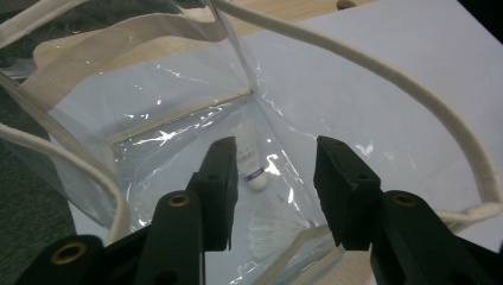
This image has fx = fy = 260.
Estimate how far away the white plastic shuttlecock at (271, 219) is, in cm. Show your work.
Real span: about 5.7 cm
Endpoints: (260, 203), (289, 244)
Span in pixels = sqrt((289 - 260)^2 + (244 - 203)^2) = 50 px
Depth = focal length * real span / span in pixels = 260 * 5.7 / 50 = 29.6 cm
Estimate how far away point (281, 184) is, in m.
0.322
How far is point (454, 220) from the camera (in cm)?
11.2
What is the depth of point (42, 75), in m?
0.195
